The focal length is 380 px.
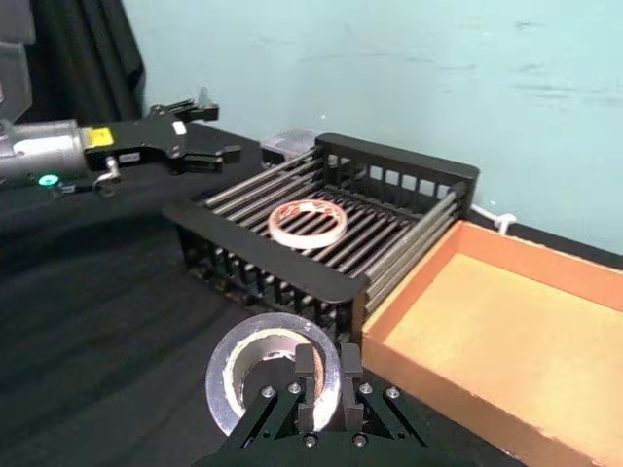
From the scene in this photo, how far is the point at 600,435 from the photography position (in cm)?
25.6

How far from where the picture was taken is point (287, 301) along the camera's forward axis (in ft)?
1.158

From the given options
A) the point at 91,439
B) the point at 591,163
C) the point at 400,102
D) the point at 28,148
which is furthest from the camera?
the point at 400,102

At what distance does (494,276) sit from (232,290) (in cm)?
27.1

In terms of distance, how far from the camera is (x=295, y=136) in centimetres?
62.0

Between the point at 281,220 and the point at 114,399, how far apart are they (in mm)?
262

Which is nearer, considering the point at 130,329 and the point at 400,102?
the point at 130,329

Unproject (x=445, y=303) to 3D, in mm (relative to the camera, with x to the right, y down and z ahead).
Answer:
(126, 61, 366)

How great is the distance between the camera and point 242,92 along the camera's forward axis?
74.2cm

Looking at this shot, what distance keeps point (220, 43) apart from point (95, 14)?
0.380 meters

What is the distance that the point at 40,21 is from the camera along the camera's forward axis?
2.759 feet

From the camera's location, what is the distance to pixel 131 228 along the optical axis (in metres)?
0.505

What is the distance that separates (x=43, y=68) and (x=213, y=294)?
34.27 inches

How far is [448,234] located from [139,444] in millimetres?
324

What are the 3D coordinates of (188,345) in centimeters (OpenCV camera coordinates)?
(-11.0, 9.4, 33.4)

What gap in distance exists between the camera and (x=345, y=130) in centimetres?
61.7

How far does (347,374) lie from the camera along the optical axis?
164 millimetres

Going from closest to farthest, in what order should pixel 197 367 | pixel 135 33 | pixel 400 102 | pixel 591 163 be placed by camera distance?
pixel 197 367, pixel 591 163, pixel 400 102, pixel 135 33

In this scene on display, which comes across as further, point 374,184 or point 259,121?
point 259,121

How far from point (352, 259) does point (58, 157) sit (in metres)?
0.298

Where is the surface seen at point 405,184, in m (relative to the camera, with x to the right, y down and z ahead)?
(0.135, -0.081, 0.563)

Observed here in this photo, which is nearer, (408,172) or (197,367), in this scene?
(197,367)

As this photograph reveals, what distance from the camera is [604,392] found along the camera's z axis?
0.281 meters
